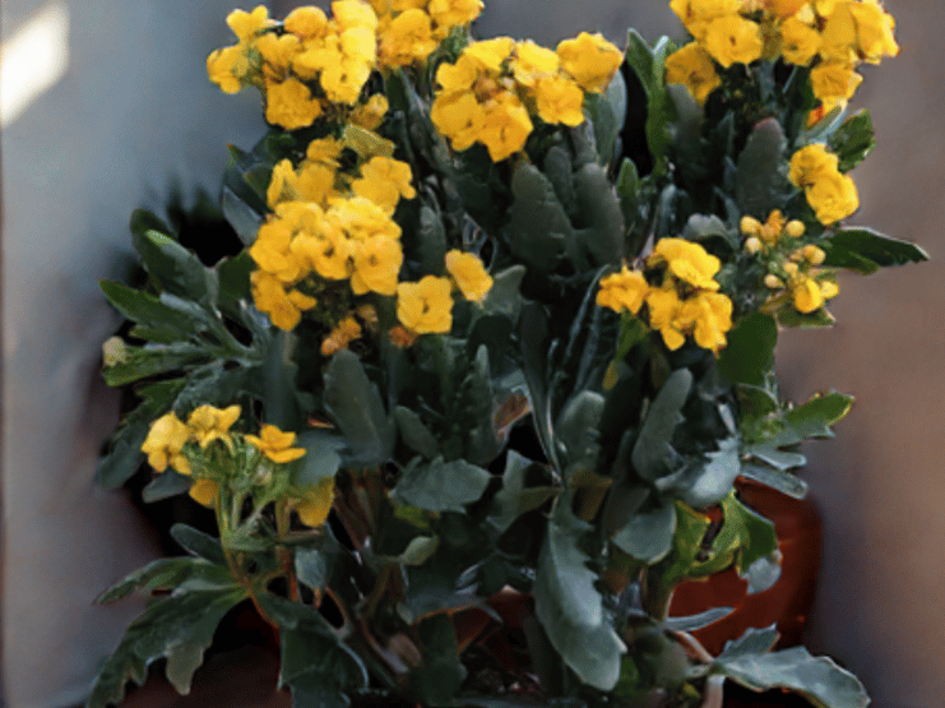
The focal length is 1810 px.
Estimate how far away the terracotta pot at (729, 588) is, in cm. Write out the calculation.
Edge pixels: (741, 479), (740, 636)
Real size ~ 26.4 cm
Size in pixels = sqrt((741 - 740)**2 + (636 - 479)**2) = 157 px
Depth = focal length * real size / size in pixels = 1810 * 26.4 / 157 = 304.4 cm
